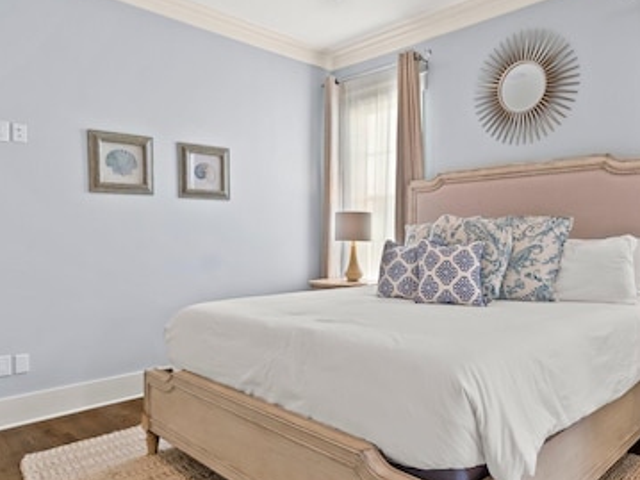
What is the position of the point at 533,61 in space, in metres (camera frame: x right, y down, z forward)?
(1.46, -1.21, 3.21)

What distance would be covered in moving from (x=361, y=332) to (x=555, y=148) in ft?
7.18

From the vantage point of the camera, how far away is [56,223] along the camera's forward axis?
338 centimetres

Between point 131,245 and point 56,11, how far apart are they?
152 centimetres

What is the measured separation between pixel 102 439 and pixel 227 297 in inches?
59.0

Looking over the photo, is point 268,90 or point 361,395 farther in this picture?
point 268,90

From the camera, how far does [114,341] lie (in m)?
3.61

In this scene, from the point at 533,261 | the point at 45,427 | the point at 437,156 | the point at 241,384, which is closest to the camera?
the point at 241,384

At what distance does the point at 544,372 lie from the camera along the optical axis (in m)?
1.53

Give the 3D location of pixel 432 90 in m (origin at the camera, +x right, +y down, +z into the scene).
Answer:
(0.91, -1.20, 3.91)

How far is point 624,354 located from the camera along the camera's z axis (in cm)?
198

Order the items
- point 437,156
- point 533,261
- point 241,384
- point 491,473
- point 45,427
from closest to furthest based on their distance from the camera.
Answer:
point 491,473 < point 241,384 < point 533,261 < point 45,427 < point 437,156

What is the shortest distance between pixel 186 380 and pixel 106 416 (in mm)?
1275

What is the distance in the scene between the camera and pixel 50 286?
11.0 feet

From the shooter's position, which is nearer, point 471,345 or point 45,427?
point 471,345

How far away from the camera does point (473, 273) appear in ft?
8.05

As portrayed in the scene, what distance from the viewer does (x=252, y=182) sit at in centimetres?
434

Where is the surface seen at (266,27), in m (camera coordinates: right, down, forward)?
(-0.41, -1.76, 4.25)

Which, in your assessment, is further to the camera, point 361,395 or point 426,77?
point 426,77

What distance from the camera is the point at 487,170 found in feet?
11.1

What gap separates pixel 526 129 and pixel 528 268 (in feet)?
3.89

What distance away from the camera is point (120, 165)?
11.9ft

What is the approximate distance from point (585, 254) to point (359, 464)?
5.84ft
